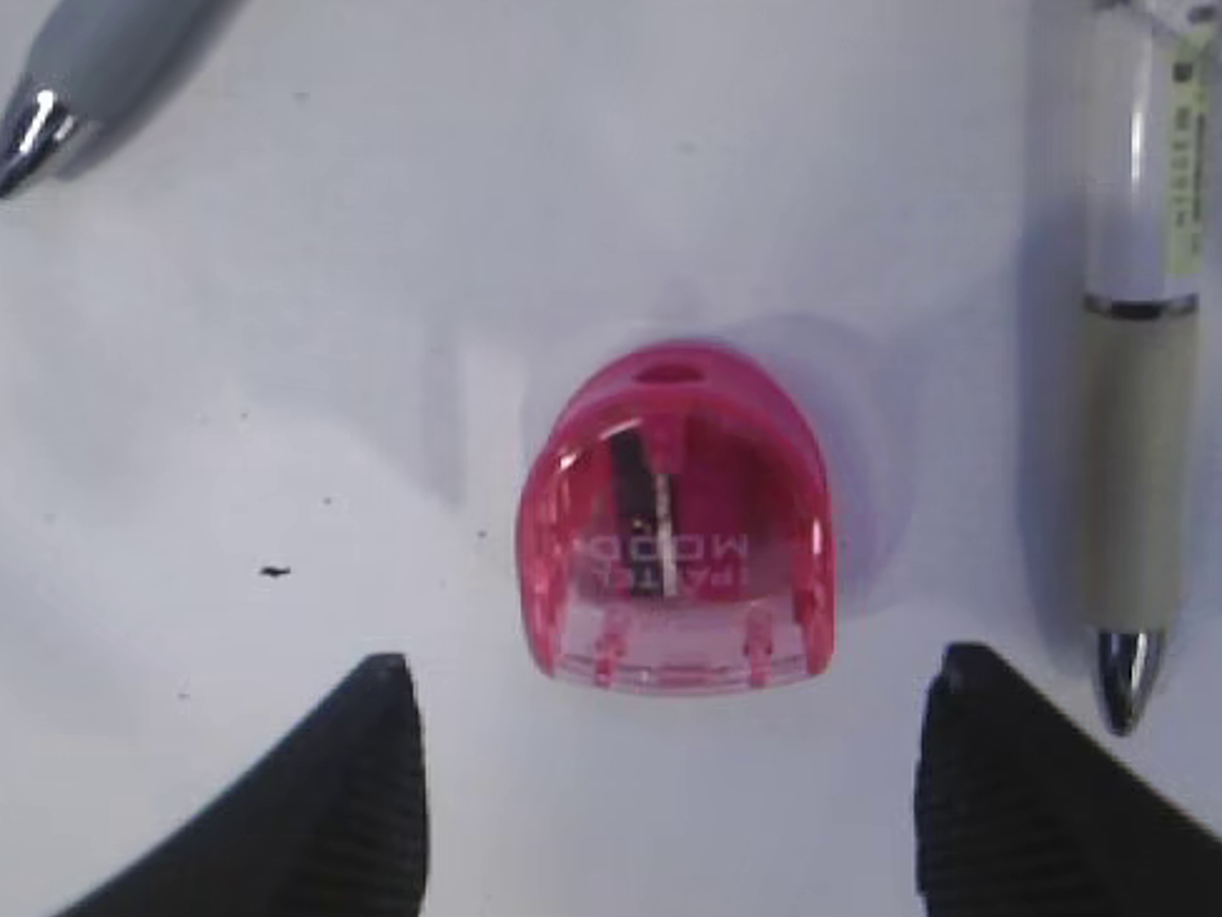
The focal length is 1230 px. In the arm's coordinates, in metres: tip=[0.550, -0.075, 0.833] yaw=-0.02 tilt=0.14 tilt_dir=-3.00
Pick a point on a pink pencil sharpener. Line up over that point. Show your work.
Pink pencil sharpener: at (674, 529)
Spot straight below the gripper: (684, 569)
Offset right in the picture ≈ -0.001 m
Offset up in the picture ≈ 0.004 m
Picture right, in the arm's axes = (cos(yaw), sin(yaw)) = (cos(-0.02), sin(-0.02)) = (1.000, -0.020)
Picture up, in the arm's axes = (-sin(yaw), cos(yaw)) = (0.020, 1.000)
Move = offset right * picture right + offset up * picture up = -0.001 * (1.000, -0.020) + 0.004 * (0.020, 1.000) = (-0.001, 0.004) m
Goal = tip + move = (0.550, -0.075) + (-0.001, 0.004) = (0.549, -0.071) m
Length of the move = sqrt((-0.001)^2 + 0.004^2) = 0.004 m
Lined up before the move (within 0.02 m)? 0.004 < 0.02, so yes
